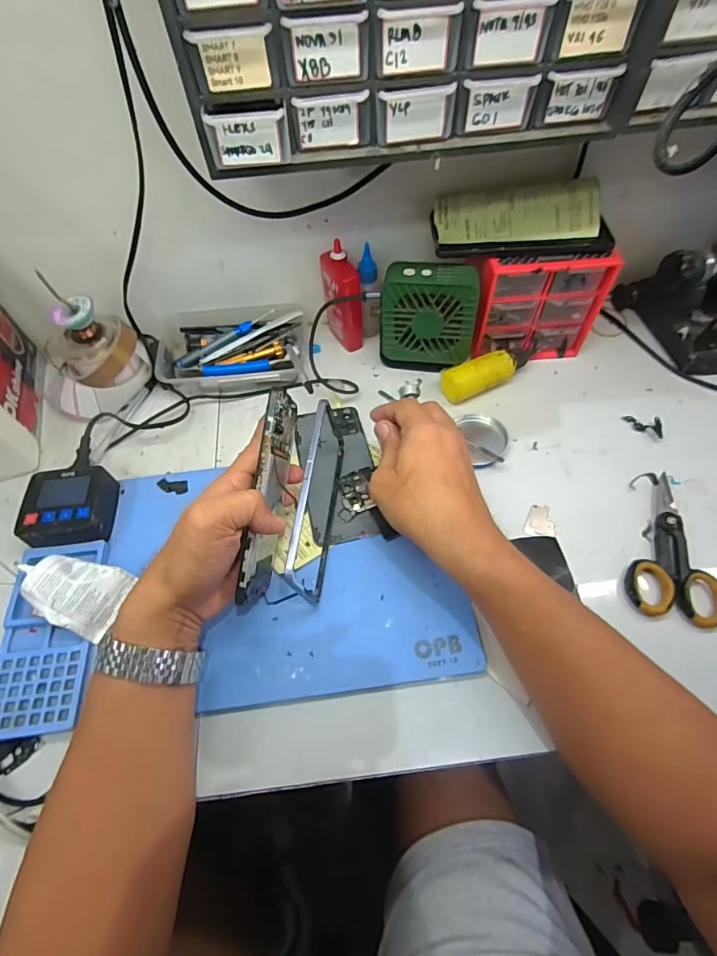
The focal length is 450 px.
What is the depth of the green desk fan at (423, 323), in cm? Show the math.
Edge pixels: (429, 262), (429, 371)
Actual size ≈ 11.9 cm
Apparent size = 371 - 262 = 109 px
Depth = focal length * actual size / apparent size = 450 * 11.9 / 109 = 49.1 cm
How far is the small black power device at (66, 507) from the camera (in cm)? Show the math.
Edge pixels: (19, 509), (117, 509)
Actual size ≈ 9.2 cm
Apparent size = 117 - 19 = 98 px
Depth = focal length * actual size / apparent size = 450 * 9.2 / 98 = 42.2 cm
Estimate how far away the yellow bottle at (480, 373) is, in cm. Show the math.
Edge pixels: (441, 391), (532, 353)
Actual size ≈ 10.9 cm
Apparent size = sqrt((532 - 441)^2 + (391 - 353)^2) = 99 px
Depth = focal length * actual size / apparent size = 450 * 10.9 / 99 = 49.5 cm
